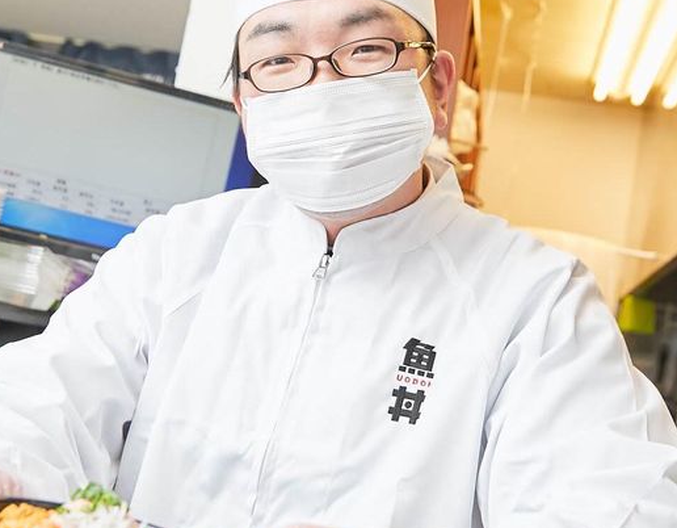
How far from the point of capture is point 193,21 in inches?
85.4

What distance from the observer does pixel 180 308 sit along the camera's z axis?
1.30m

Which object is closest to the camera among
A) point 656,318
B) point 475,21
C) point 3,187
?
point 3,187

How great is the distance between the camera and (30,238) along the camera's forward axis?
1905 millimetres

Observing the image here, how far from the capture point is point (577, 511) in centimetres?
88

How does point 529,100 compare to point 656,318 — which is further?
point 529,100

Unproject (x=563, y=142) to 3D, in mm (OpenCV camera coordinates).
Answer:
(1227, -660, 5108)

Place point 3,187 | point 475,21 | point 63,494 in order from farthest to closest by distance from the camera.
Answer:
1. point 475,21
2. point 3,187
3. point 63,494

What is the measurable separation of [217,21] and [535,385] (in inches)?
54.8

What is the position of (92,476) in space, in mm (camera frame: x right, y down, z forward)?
(-321, 277, 1221)

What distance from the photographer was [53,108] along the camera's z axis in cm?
200

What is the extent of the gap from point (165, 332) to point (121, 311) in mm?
68

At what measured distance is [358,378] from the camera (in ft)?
3.90

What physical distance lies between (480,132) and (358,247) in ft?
8.59

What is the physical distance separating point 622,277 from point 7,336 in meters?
2.66

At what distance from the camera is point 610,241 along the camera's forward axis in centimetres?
494

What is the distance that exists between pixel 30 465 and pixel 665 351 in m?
3.26

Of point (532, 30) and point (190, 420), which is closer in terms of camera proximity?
point (190, 420)

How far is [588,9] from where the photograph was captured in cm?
409

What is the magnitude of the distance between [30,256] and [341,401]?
2.99 feet

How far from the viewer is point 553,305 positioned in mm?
1152

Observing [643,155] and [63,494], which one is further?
[643,155]

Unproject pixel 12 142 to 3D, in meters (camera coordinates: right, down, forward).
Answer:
(-0.67, -0.25, 1.97)
